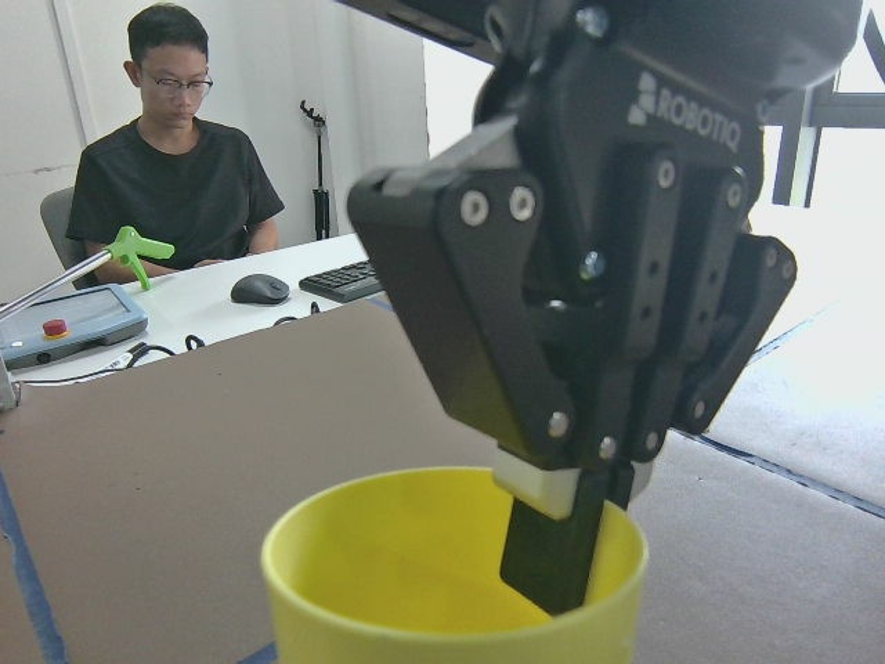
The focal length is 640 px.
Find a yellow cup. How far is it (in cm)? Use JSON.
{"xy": [379, 566], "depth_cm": 15.9}
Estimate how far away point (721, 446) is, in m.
0.450
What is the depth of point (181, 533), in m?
0.393
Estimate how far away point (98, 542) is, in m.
0.387
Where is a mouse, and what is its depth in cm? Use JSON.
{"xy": [256, 289], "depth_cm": 109.1}
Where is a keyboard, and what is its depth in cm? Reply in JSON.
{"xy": [342, 284], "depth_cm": 111.0}
